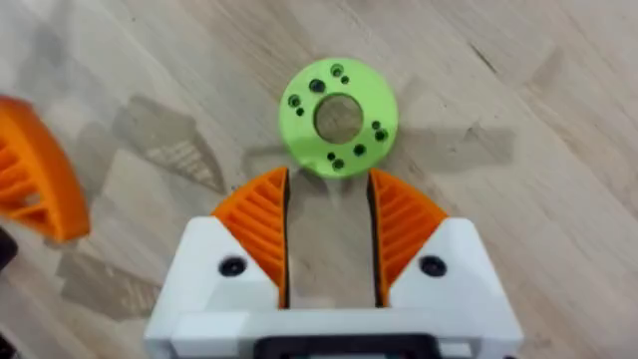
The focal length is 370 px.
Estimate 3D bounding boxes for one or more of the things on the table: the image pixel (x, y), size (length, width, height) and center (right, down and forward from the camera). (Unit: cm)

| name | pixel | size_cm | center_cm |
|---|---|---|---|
| green ring | [321, 79] | [8.5, 8.5, 2.0] | [1.4, -4.7, 27.7] |

